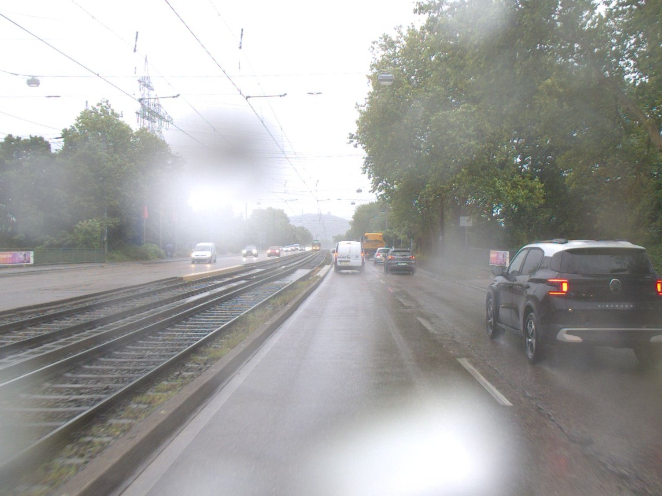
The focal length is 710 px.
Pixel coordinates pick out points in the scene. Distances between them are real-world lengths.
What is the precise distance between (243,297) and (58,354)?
39.1 ft

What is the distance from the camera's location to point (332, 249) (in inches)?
1673

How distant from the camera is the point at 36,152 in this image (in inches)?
2551

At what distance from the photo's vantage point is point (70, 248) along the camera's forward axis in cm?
6270

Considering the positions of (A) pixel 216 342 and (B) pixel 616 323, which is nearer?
(B) pixel 616 323

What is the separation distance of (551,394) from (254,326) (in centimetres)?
682

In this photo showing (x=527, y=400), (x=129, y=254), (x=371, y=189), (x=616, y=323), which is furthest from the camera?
(x=129, y=254)

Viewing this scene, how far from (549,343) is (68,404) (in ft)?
18.7

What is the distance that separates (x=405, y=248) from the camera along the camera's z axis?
39675 millimetres

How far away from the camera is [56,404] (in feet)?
27.3

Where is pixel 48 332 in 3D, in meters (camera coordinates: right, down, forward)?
(-5.84, 1.68, 15.15)

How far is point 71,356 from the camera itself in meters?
11.7

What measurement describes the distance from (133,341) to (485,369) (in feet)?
23.3

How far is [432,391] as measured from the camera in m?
7.53

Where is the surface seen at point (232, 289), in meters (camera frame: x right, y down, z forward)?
(-3.71, 1.49, 27.29)

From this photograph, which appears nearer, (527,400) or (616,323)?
(527,400)

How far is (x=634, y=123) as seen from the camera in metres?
28.0

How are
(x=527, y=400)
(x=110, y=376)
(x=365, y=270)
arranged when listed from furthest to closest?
1. (x=365, y=270)
2. (x=110, y=376)
3. (x=527, y=400)

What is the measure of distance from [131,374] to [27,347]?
3193mm

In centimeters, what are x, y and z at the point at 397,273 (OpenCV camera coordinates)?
(366, 133, 3911)

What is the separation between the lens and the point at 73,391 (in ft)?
29.5

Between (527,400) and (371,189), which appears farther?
(371,189)

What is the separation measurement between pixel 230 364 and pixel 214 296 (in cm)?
1532
